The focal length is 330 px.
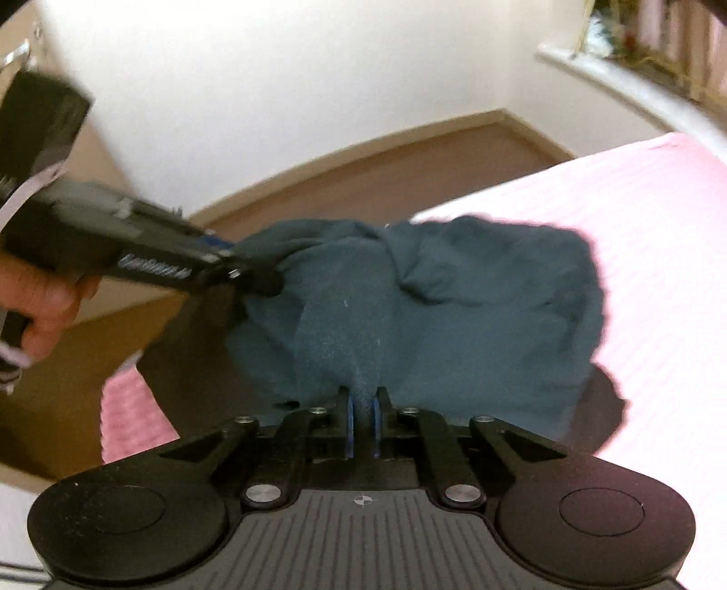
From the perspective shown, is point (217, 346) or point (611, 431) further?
point (217, 346)

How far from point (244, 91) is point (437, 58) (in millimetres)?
831

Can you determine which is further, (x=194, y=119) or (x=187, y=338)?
(x=194, y=119)

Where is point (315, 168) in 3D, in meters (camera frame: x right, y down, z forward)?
(-0.184, -0.645, 1.398)

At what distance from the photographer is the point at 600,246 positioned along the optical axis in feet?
1.064

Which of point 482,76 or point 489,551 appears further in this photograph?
point 482,76

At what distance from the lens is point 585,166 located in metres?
0.403

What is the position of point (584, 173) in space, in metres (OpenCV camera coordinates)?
(0.338, -0.211, 0.393)

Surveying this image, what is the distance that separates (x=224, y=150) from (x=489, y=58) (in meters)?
1.284

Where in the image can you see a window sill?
(627,82)

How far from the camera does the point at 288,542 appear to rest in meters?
0.045

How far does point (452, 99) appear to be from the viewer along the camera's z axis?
52.85 inches

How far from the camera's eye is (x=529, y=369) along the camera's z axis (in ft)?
0.698

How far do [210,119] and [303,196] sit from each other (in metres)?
0.510

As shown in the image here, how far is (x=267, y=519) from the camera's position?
50 mm

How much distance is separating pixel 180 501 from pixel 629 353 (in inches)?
14.32

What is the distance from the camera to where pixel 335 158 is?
4.583 ft

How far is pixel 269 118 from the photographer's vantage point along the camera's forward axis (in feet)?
3.768

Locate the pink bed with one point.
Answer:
[659,236]
